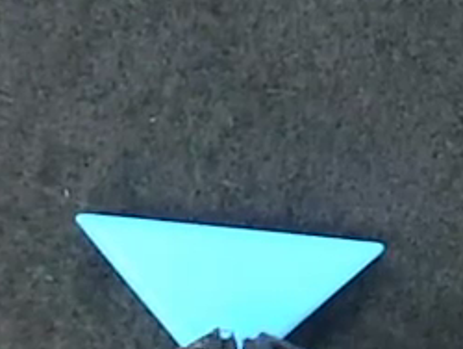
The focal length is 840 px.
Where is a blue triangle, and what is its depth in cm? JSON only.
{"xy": [206, 277], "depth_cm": 13.4}
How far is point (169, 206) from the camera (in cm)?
13.9
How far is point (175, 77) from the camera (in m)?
0.139
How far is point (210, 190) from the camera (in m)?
0.139
